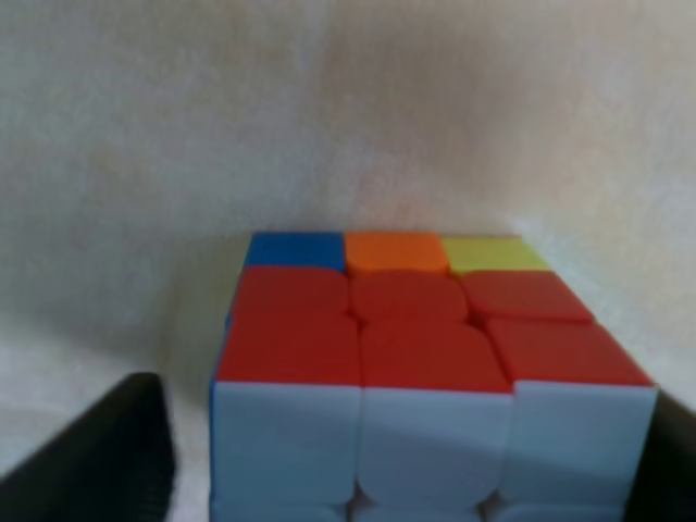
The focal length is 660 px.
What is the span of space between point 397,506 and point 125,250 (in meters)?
0.072

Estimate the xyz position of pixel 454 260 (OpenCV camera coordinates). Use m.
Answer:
(0.018, 0.000, 0.117)

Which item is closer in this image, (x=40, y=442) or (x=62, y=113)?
(x=40, y=442)

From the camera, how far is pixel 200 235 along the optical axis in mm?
127

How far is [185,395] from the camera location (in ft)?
0.458

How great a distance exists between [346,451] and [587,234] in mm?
73

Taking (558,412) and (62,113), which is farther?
(62,113)

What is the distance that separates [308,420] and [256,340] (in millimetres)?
13

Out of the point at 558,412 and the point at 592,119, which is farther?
the point at 592,119

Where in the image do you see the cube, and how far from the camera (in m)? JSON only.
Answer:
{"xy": [424, 360], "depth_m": 0.085}

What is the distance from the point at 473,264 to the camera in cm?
11.4

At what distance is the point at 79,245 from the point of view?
0.415 feet

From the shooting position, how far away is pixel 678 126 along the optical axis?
0.124 meters

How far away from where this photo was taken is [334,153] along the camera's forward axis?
12.2 cm

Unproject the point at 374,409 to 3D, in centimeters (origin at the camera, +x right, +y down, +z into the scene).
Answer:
(0.3, 1.8, 8.0)

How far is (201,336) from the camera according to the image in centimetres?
13.5

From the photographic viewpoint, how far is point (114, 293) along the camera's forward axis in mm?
130
